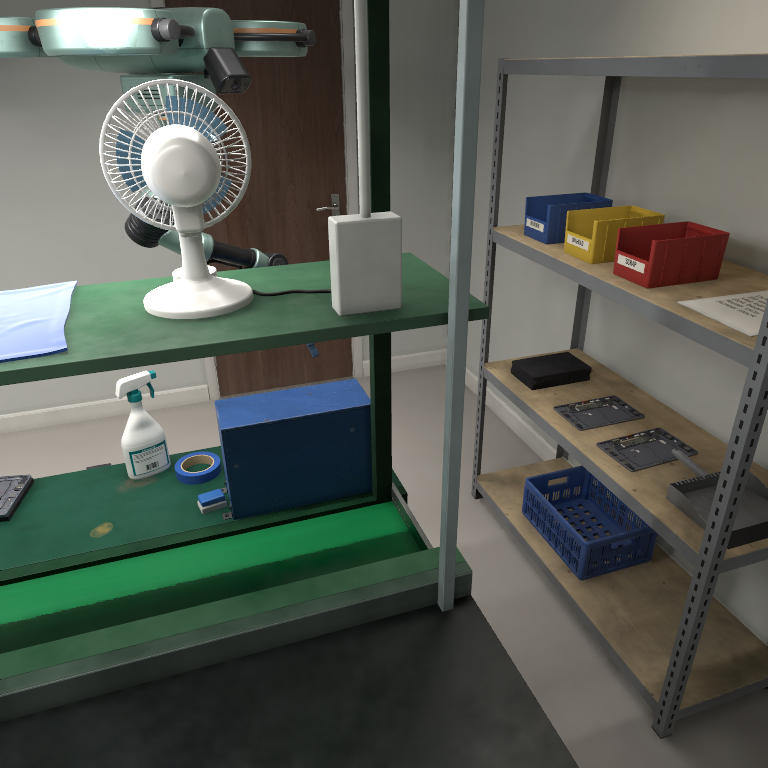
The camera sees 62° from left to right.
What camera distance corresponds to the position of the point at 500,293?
10.502 ft

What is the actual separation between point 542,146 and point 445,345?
1532 mm

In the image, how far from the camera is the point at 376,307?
3.148 ft

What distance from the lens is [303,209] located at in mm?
3331

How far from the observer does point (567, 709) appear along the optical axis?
185.9 centimetres

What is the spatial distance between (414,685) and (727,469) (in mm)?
837

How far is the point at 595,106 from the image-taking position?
2.306 meters

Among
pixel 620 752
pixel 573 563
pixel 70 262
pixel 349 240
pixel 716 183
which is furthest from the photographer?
pixel 70 262

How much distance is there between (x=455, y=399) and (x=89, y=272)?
2.688 meters

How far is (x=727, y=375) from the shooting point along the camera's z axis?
75.82 inches

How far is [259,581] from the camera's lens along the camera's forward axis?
1.298 m

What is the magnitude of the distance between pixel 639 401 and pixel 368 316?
5.128 ft

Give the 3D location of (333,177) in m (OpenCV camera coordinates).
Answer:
(-0.262, -1.071, 3.311)

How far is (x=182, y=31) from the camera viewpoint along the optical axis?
1182 millimetres

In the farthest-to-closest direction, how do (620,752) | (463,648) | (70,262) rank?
(70,262) > (620,752) > (463,648)

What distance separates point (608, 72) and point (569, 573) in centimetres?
156.5

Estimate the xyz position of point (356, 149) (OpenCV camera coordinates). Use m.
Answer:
(-0.141, -1.202, 3.274)

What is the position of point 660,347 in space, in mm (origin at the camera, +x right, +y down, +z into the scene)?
(944, -125, 2180)

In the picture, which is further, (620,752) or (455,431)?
(620,752)

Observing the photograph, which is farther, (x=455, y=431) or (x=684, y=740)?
(x=684, y=740)

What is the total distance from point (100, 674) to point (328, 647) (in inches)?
14.73

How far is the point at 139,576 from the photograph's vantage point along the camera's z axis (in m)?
1.314

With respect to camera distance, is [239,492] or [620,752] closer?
[239,492]
